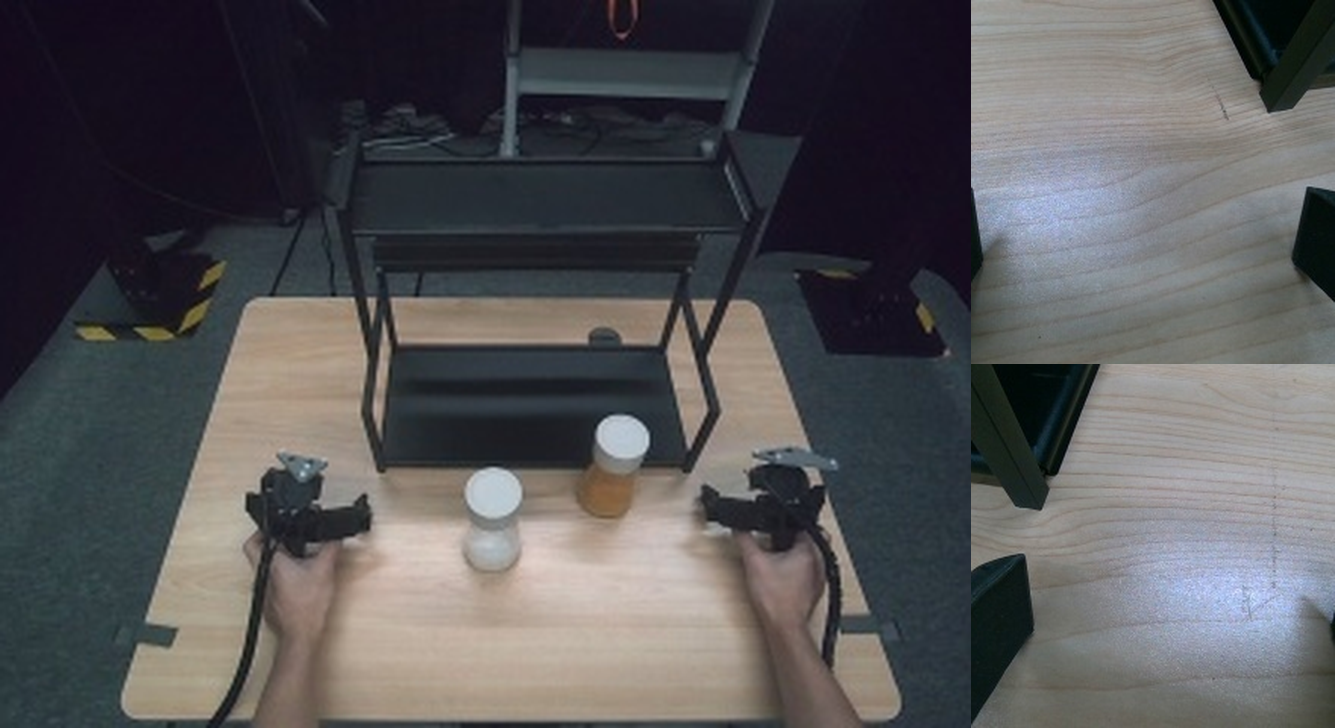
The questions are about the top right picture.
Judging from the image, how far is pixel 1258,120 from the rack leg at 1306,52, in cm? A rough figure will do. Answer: 3
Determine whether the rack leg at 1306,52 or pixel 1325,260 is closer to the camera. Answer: pixel 1325,260
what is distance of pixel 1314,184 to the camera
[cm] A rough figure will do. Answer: 15
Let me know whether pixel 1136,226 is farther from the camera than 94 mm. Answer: Yes
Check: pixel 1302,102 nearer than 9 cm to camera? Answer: No
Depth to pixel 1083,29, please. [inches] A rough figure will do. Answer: 7
